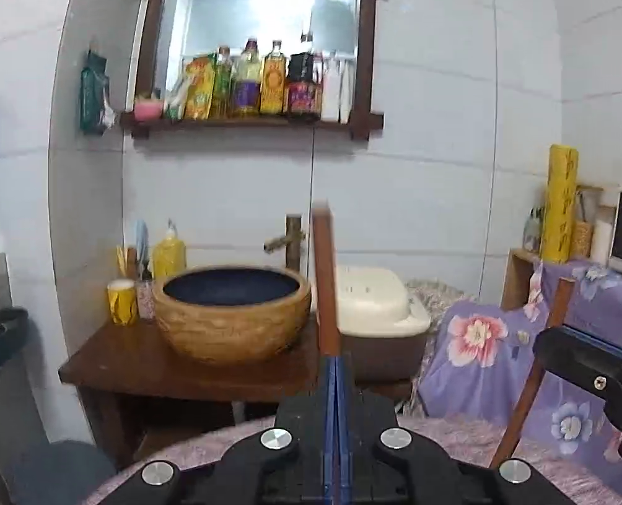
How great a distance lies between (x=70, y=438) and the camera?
79.9 cm

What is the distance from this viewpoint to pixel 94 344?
82.7cm

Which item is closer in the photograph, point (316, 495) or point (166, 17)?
point (316, 495)

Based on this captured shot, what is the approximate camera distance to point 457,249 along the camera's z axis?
117.9 cm

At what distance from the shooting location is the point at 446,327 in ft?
2.602

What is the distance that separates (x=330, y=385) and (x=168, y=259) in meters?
1.044

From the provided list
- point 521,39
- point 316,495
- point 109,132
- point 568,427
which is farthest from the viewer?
point 521,39

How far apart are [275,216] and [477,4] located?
39.64 inches

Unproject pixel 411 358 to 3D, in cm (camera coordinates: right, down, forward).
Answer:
(20.2, 21.4, 72.6)

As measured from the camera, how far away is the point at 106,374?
0.704m

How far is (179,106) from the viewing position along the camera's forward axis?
3.125ft

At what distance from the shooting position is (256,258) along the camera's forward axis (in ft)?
3.756

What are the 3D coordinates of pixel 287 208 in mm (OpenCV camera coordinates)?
(-69, -131, 1121)

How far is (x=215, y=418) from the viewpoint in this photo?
0.971 meters

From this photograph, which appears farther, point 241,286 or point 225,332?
point 241,286

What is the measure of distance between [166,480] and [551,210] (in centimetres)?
118.0

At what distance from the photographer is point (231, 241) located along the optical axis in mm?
1129

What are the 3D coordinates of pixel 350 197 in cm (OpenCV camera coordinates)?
(11.7, -16.6, 112.5)

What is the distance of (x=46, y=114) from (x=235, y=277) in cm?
65.6

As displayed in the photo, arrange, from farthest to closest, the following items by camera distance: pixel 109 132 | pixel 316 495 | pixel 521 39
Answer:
pixel 521 39, pixel 109 132, pixel 316 495

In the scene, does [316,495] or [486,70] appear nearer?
[316,495]

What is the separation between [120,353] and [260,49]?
88.8 centimetres

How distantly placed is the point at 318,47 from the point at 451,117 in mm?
464
